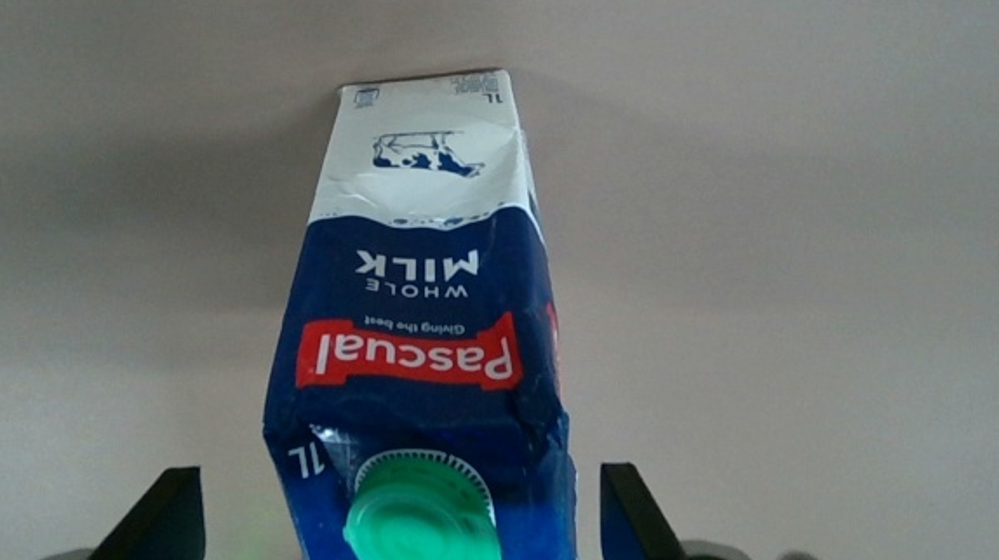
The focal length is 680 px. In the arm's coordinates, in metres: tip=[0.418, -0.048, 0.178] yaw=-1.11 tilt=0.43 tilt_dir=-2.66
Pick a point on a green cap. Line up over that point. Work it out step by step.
Green cap: at (420, 517)
Where the gripper would land: (402, 475)
Gap right in the picture: about 0.005 m
Gap up in the picture: about 0.011 m (as if seen from straight overhead; perspective puts the point's pixel below the landing spot)
Picture right, in the arm's axes = (cos(yaw), sin(yaw)) = (cos(-1.11), sin(-1.11)) = (0.445, -0.896)
Picture up, in the arm's axes = (-sin(yaw), cos(yaw)) = (0.896, 0.445)
Move = gap right * picture right + gap up * picture up = 0.005 * (0.445, -0.896) + 0.011 * (0.896, 0.445) = (0.012, 0.000) m
New position = tip + move = (0.418, -0.048) + (0.012, 0.000) = (0.430, -0.048) m
Length of the move = sqrt(0.012^2 + 0.000^2) = 0.012 m
Lined up to begin with (within 0.02 m)? 0.012 < 0.02, so yes
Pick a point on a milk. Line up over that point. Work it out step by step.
Milk: at (423, 404)
Where the gripper would land: (402, 475)
Gap right in the picture: about 0.006 m
Gap up in the picture: about 0.026 m
Picture right, in the arm's axes = (cos(yaw), sin(yaw)) = (cos(-1.11), sin(-1.11)) = (0.445, -0.896)
Picture up, in the arm's axes = (-sin(yaw), cos(yaw)) = (0.896, 0.445)
Move = gap right * picture right + gap up * picture up = 0.006 * (0.445, -0.896) + 0.026 * (0.896, 0.445) = (0.026, 0.006) m
New position = tip + move = (0.418, -0.048) + (0.026, 0.006) = (0.444, -0.042) m
Length of the move = sqrt(0.026^2 + 0.006^2) = 0.027 m
Lined up to begin with (within 0.02 m)? 0.027 >= 0.02, so no
